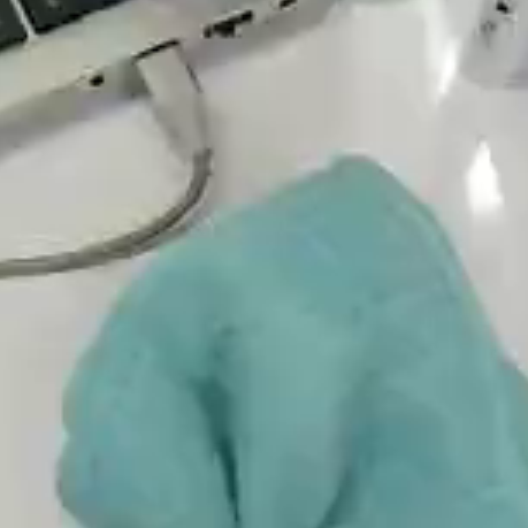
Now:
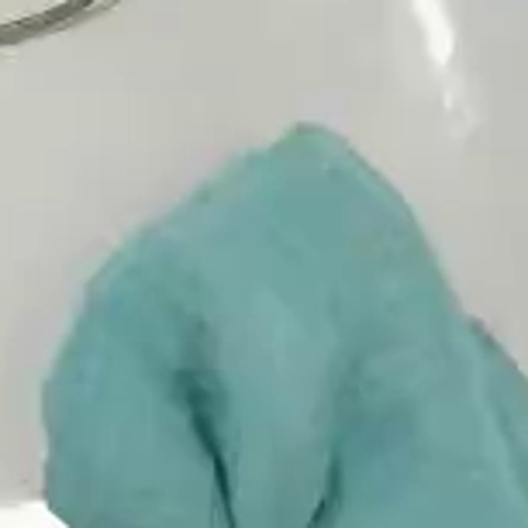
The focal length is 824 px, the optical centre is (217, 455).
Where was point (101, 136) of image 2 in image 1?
hidden
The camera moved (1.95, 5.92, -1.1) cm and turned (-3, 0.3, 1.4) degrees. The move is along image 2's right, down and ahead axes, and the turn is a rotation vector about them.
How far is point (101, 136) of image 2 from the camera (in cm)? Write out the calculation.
Match in image 1: hidden, so can't triangulate
Estimated depth ≈ 24.1 cm
